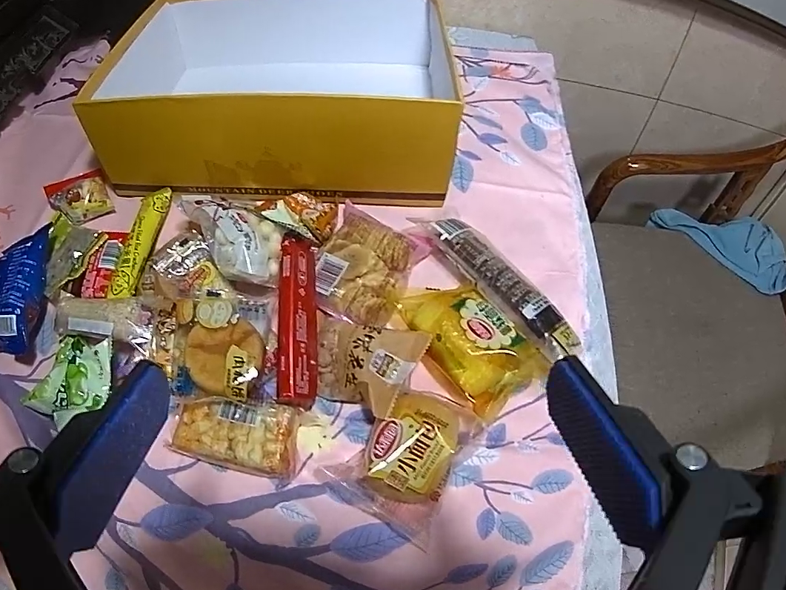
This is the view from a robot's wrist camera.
Q: What's the grasp width for the yellow bread packet at <485, 357> in mm? Just the number.
A: 56
Q: Camera distance of the yellow bread packet at <485, 357> in mm? Just the number.
A: 280
Q: what depth is the box at <358, 76> at
Measure in mm. Just the number.
A: 519
Q: How far away does the pink cloth at <210, 565> sit from the point where this was shot in mm? Just the number.
A: 229
Q: how far apart the pink cloth at <210, 565> and the box at <358, 76>
Measure in mm. Just the number.
A: 506
